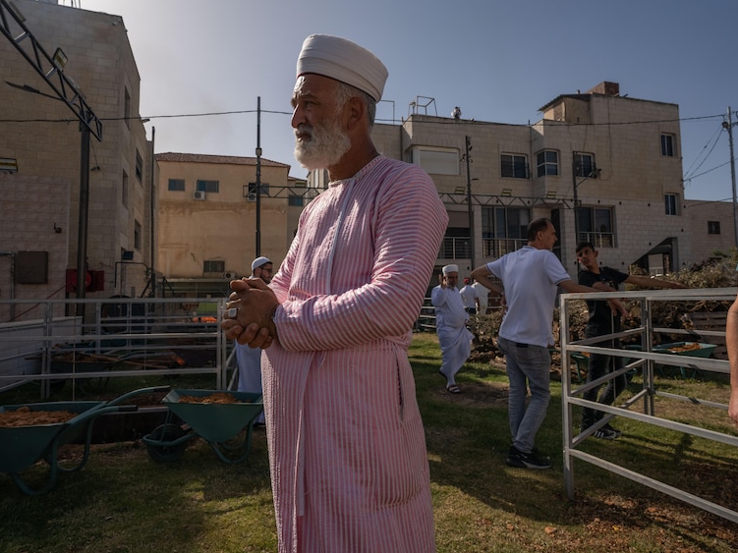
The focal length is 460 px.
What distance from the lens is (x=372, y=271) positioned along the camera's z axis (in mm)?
1243

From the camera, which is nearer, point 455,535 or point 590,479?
point 455,535

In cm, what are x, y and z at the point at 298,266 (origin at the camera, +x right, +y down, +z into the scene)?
(-23, -3, 150)

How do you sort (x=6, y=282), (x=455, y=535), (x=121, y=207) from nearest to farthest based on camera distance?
1. (x=455, y=535)
2. (x=6, y=282)
3. (x=121, y=207)

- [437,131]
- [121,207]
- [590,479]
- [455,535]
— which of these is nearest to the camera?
[455,535]

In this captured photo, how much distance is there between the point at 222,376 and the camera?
19.2 ft

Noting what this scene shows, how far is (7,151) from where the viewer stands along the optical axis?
14080mm

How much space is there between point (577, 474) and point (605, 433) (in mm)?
1380

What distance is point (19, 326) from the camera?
26.9 feet

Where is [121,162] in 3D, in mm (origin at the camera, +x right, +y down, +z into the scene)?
(-8471, -3901, 15725)

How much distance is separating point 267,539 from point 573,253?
26.1 m

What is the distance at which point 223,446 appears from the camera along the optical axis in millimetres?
4630

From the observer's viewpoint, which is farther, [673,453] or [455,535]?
[673,453]

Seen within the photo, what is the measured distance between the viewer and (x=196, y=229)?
33443mm

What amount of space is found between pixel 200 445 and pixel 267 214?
97.5 ft

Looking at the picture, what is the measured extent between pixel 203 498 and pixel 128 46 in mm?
18033

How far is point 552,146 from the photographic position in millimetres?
26314

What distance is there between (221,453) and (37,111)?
15.1 m

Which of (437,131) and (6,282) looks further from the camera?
(437,131)

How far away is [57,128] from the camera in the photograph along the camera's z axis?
48.2 feet

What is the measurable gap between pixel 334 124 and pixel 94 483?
411 cm

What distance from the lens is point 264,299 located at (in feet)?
4.05

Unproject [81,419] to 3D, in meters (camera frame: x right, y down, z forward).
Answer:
(-2.31, 1.15, 3.68)
